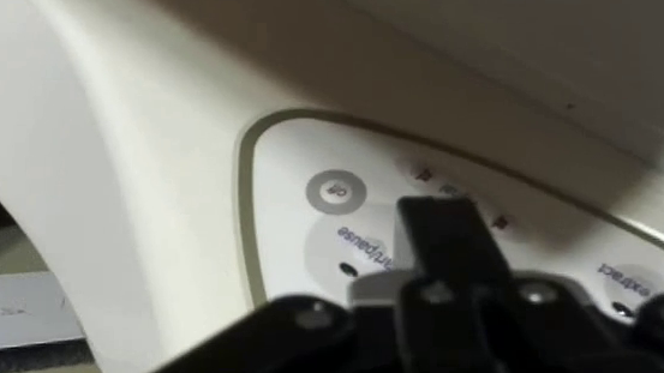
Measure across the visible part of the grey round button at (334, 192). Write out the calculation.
True span: about 1.8 cm
Endpoints: (306, 192), (365, 192)
Apparent span = 365 - 306 = 59 px
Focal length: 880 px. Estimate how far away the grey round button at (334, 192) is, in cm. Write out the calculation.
Distance = focal length * true span / apparent span = 880 * 1.8 / 59 = 26.8 cm
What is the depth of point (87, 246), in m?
0.309
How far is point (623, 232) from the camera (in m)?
0.259
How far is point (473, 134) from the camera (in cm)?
29.0
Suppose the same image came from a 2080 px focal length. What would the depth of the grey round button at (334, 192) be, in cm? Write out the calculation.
Distance = focal length * true span / apparent span = 2080 * 1.8 / 59 = 63.5 cm
